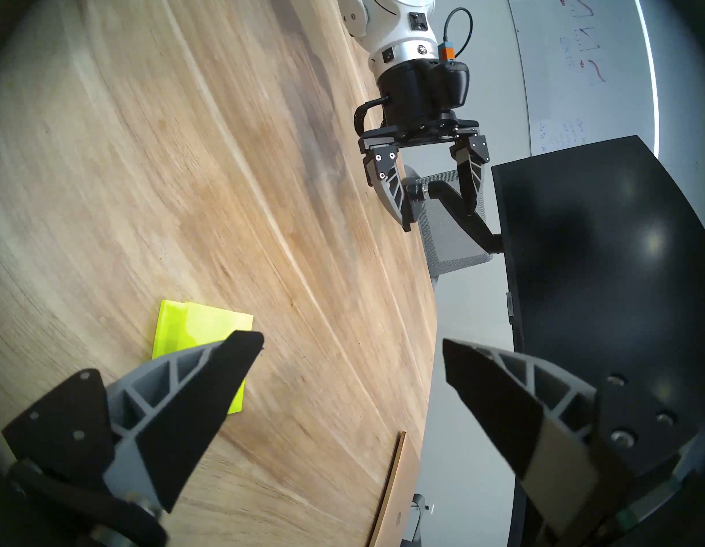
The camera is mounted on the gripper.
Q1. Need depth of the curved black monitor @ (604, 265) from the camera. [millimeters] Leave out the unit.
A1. 375

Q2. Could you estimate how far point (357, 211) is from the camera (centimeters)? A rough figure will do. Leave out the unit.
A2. 43

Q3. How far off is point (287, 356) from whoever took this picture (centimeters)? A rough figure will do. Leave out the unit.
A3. 27

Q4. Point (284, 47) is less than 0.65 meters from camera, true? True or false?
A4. True.

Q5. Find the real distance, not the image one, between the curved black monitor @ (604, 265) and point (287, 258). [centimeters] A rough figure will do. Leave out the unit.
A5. 46

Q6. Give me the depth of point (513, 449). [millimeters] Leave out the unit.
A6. 69

